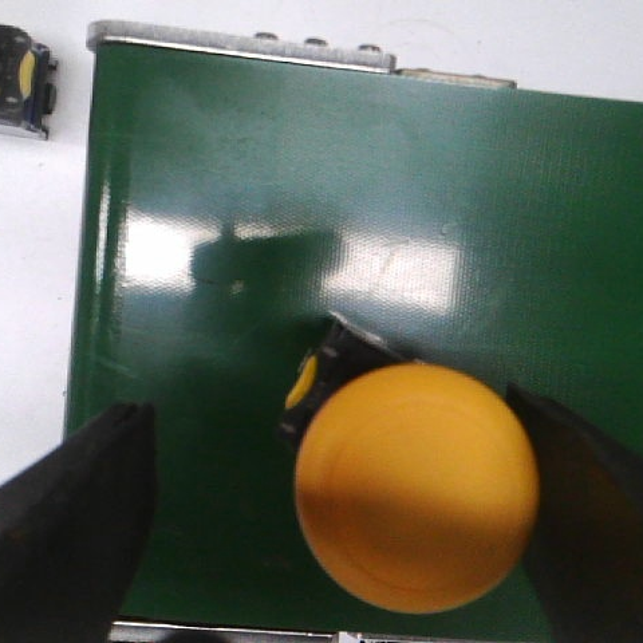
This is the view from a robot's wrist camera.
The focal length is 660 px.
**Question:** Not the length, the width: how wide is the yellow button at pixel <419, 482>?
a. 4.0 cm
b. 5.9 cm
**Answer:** a

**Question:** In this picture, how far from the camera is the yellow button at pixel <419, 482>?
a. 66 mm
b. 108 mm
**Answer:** b

